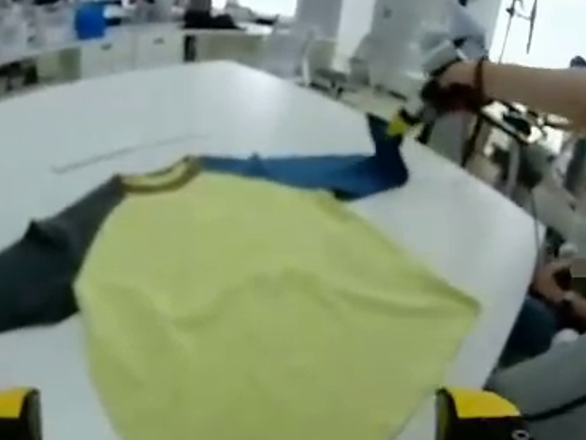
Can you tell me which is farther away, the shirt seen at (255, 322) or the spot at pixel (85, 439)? It would be the shirt seen at (255, 322).
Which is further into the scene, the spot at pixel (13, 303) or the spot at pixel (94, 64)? The farther one is the spot at pixel (94, 64).
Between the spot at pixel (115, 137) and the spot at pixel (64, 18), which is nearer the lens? Pretty sure it's the spot at pixel (115, 137).
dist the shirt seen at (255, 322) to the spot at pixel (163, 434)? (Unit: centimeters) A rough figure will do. Best guess: 12 centimeters.
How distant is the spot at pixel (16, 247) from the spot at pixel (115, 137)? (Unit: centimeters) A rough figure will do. The distance is about 30 centimeters.
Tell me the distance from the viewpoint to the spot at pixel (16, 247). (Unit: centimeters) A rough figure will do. Maybe 28 centimeters.
